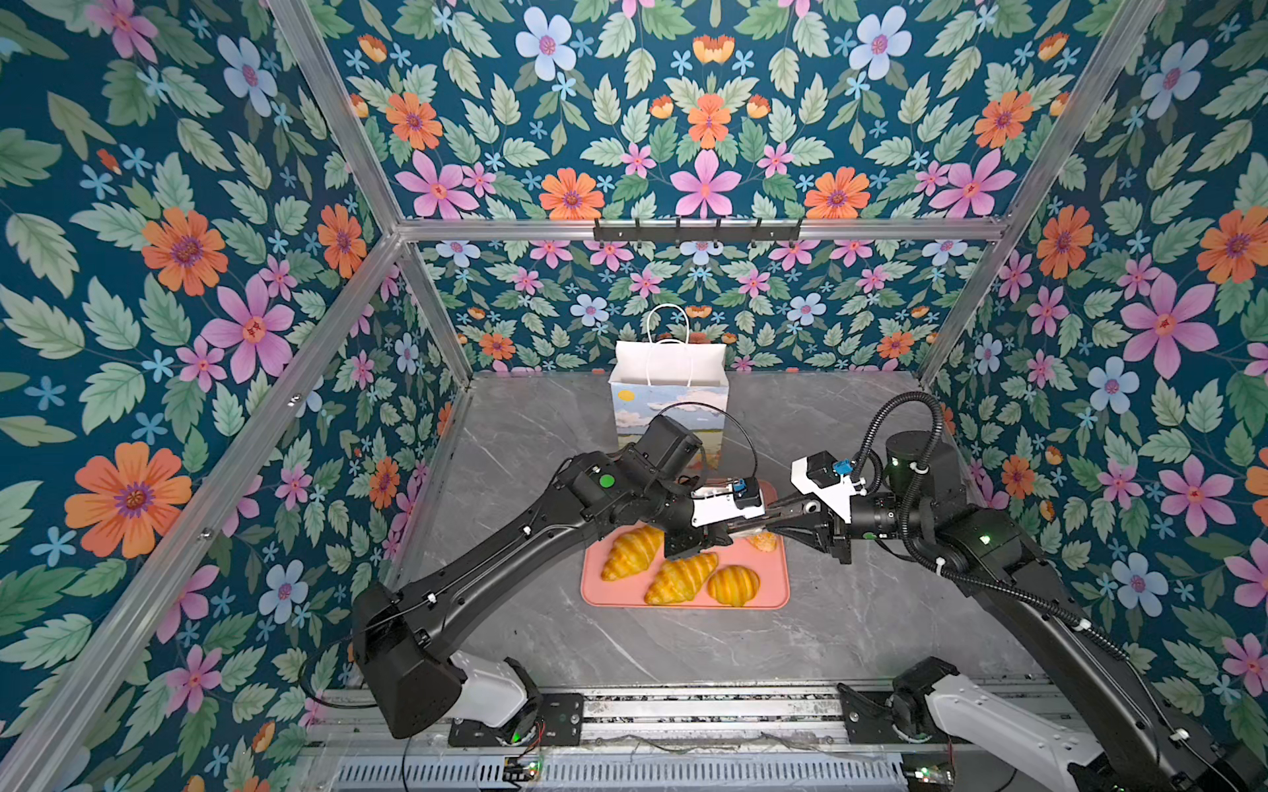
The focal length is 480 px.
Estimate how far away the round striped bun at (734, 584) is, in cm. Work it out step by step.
Real size: about 8.9 cm
Edge pixels: (711, 573), (757, 596)
Apparent size = sqrt((757 - 711)^2 + (596 - 573)^2) = 51 px
Distance from the camera = focal length * real size / apparent size = 480 * 8.9 / 51 = 83.8 cm
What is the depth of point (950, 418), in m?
1.18
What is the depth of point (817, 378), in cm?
124.1
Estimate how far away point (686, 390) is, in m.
0.85
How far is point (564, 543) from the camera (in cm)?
48.0
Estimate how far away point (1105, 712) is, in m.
0.41
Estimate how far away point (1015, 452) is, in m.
0.97
